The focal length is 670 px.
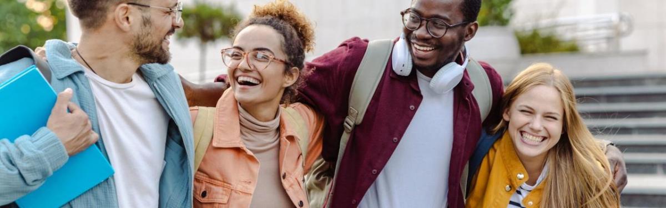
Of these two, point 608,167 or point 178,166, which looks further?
point 608,167

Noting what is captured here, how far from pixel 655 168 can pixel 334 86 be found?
17.0 ft

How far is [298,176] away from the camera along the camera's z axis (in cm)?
283

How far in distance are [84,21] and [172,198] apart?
2.32 ft

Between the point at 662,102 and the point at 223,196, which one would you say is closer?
the point at 223,196

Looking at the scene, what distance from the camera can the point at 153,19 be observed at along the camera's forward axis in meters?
2.34

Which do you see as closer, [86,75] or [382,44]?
[86,75]

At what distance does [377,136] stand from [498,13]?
10.4 meters

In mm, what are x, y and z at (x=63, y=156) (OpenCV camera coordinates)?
(-812, 157, 2010)

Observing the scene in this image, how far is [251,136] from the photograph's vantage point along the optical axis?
280 cm

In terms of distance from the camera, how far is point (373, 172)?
307cm

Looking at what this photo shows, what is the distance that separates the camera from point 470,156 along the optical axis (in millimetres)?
3336

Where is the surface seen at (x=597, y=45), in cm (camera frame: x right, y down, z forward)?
(517, -115, 1305)

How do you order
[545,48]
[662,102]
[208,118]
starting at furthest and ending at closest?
1. [545,48]
2. [662,102]
3. [208,118]

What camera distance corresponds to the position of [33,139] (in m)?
1.96

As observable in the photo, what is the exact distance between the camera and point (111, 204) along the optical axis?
2.21 meters

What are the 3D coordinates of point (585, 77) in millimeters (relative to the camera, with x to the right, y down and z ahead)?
(3393, -351, 8977)

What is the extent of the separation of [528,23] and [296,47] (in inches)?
429

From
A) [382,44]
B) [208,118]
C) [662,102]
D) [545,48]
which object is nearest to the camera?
[208,118]

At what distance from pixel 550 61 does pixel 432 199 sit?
7.98 meters

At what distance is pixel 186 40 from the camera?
11375 mm

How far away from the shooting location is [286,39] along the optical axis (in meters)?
2.88

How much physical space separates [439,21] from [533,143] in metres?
0.78
